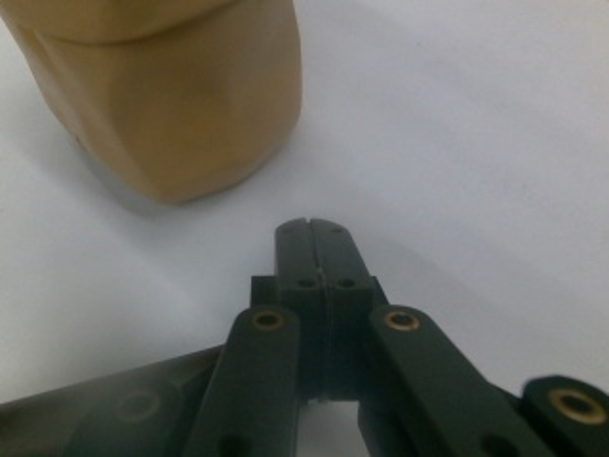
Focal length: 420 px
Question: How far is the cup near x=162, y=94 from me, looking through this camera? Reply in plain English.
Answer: The cup near x=162, y=94 lies at roughly 90 millimeters from the camera.

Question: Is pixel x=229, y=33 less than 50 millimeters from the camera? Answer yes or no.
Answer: No.

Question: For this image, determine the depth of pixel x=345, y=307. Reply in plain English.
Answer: Along the camera's viewing axis, pixel x=345, y=307 is 76 millimeters out.

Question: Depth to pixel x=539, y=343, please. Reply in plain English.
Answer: The image puts pixel x=539, y=343 at a depth of 118 millimeters.

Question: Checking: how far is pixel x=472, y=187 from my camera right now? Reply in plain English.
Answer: The distance from the camera to pixel x=472, y=187 is 139 millimeters.

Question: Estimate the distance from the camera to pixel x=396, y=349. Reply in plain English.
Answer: From the lens, pixel x=396, y=349 is about 63 millimeters away.

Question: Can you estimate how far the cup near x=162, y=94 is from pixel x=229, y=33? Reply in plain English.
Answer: Pixel x=229, y=33 and the cup near x=162, y=94 sit about 20 millimeters from each other.

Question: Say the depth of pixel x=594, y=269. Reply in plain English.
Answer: The distance between the lens and pixel x=594, y=269 is 128 millimeters.

